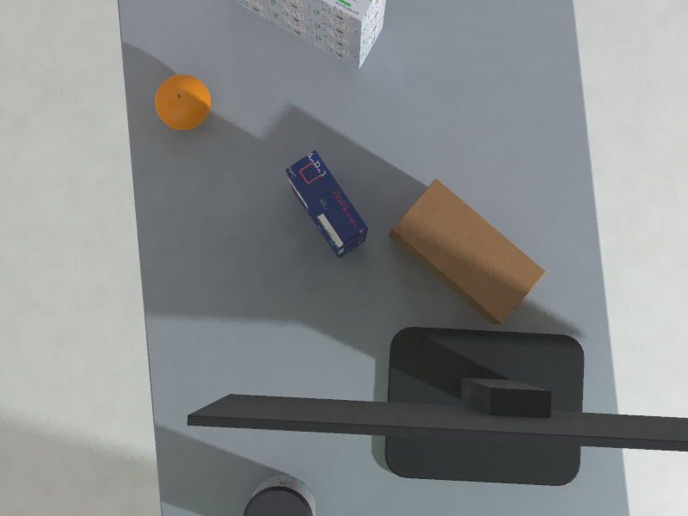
Q: Along the viewing direction, how far away is the box at column 466, row 253? Measure in m.
A: 1.30 meters
Q: Need depth of the monitor at column 492, row 417 from the camera. Measure in m.
A: 1.09 meters
Q: Does the spot at pixel column 482, row 198 or the spot at pixel column 617, row 332 sit farther from the camera?
A: the spot at pixel column 617, row 332
Q: what is distance of the spot at pixel column 493, row 456 to the camera
Measure in m.
A: 1.36 meters
